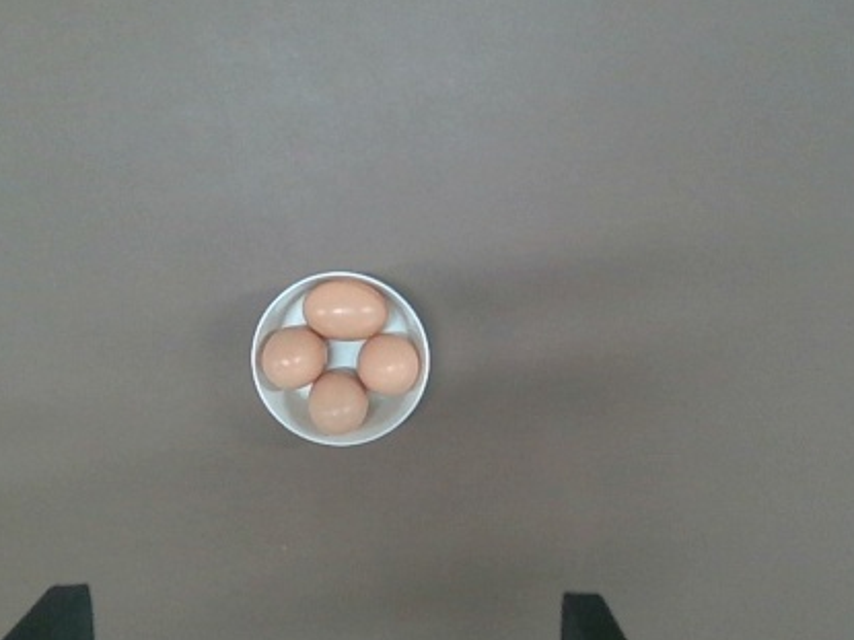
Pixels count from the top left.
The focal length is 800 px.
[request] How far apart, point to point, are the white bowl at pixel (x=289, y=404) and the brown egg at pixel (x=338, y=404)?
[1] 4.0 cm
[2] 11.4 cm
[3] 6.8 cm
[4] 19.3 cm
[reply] 1
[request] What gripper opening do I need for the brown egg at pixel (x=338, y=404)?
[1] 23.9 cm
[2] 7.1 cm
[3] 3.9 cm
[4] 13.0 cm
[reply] 3
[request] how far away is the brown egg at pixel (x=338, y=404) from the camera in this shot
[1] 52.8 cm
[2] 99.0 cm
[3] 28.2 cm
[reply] 1
